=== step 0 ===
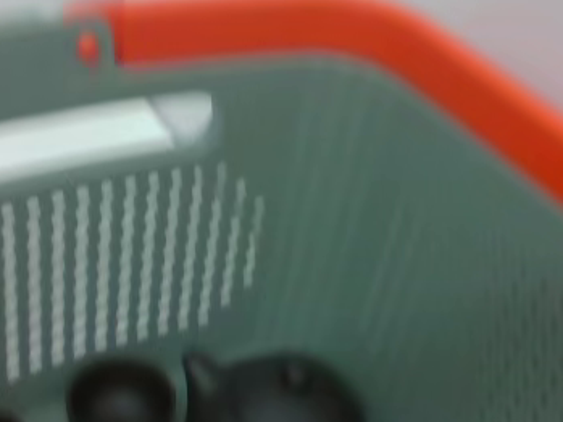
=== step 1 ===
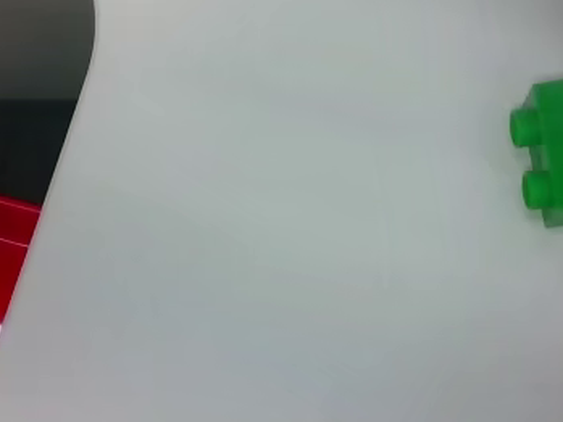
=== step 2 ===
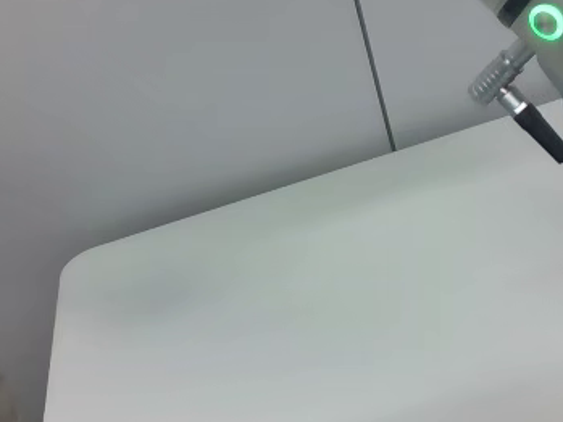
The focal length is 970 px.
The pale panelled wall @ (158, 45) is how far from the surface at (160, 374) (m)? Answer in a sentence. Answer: It comes to 0.262 metres.
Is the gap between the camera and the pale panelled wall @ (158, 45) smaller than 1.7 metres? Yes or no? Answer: Yes.
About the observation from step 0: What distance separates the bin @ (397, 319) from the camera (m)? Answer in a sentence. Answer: I'd estimate 0.453 metres.
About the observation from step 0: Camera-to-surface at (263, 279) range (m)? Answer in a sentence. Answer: That's 0.489 metres.
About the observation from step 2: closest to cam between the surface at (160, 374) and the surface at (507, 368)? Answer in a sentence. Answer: The surface at (507, 368) sits closer.
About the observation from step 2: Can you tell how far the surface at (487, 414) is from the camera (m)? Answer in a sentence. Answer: Its depth is about 0.527 metres.
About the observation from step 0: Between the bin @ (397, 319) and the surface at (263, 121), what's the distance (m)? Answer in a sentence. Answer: I'd say 0.113 metres.
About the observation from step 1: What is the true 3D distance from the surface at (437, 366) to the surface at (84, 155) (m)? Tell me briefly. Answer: ~0.100 metres
